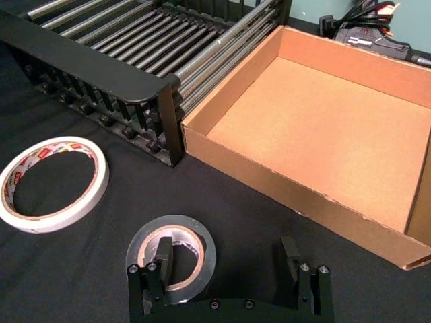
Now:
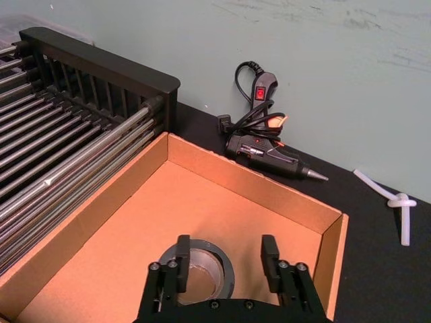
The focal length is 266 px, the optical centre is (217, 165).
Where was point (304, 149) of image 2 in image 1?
[408, 44]
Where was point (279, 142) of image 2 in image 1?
[387, 31]
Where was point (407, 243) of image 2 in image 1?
out of view
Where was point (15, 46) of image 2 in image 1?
out of view
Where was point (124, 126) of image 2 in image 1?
[260, 8]
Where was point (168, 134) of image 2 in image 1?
[283, 27]
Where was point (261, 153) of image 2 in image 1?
[369, 43]
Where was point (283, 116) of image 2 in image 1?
[394, 4]
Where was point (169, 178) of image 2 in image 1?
[283, 69]
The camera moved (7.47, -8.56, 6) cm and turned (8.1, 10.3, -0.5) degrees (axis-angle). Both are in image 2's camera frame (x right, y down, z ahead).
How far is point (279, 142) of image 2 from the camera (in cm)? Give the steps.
In image 1: (387, 31)
Lens distortion: small
Corrected for the turn = (387, 31) rotated by (-8.1, -10.3, 0.5) degrees = (320, 86)
Disparity in y = 86 − 142 = -56 px
Pixels from centre = 86 − 165 = -79 px
Depth = (focal length × move down − pixels from centre × move ahead) ÷ disparity = (266 × (-8.56) − (-79) × 6) ÷ (-56) = (-2276.96 − (-474)) ÷ (-56) = -1802.96 ÷ (-56) = 32.2 cm
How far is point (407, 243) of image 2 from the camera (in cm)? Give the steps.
In image 1: out of view, so can't triangulate
Estimated depth ≈ 27.2 cm
